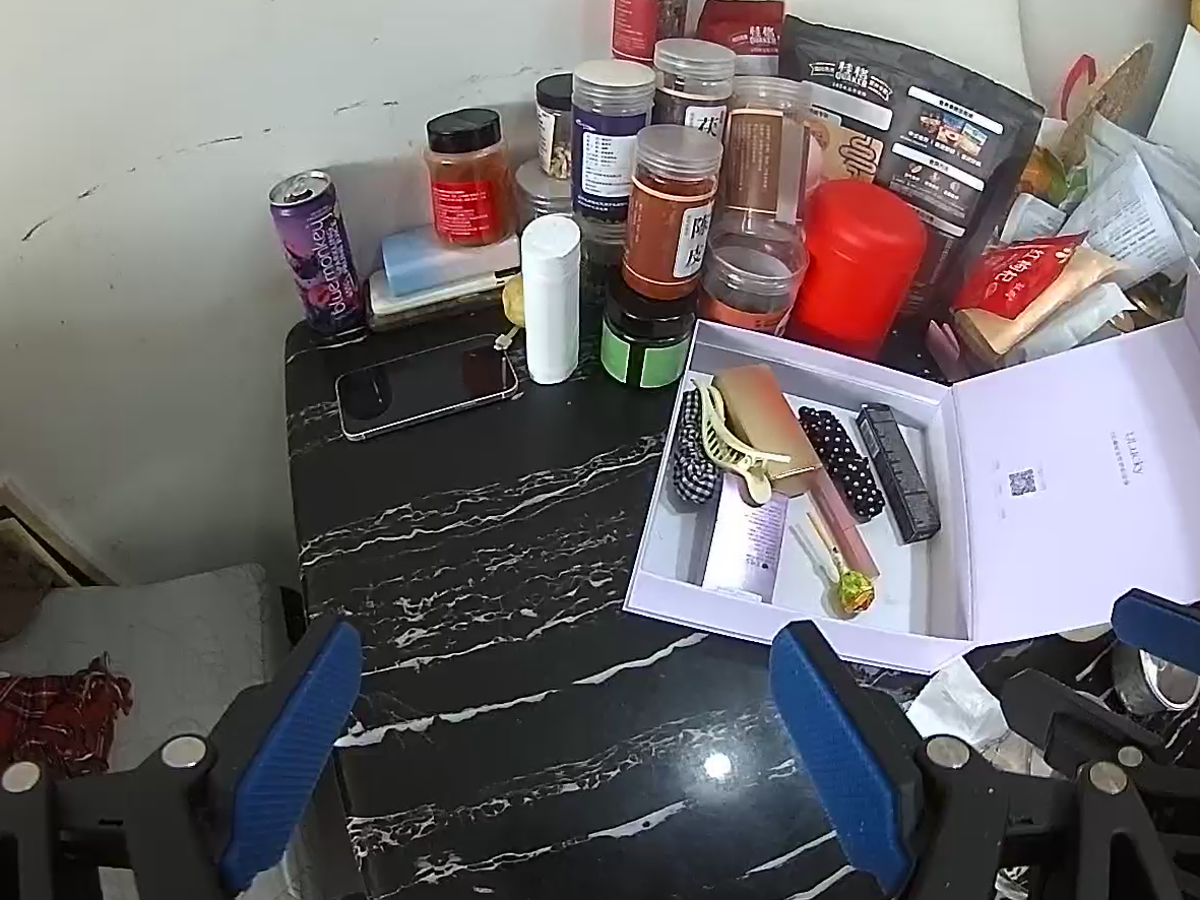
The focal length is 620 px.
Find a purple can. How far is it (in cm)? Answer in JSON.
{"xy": [305, 209], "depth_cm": 43.3}
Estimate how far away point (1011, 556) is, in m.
0.32
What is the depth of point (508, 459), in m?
0.46
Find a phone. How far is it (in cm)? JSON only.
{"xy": [462, 375], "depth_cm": 50.2}
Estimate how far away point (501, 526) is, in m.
0.43
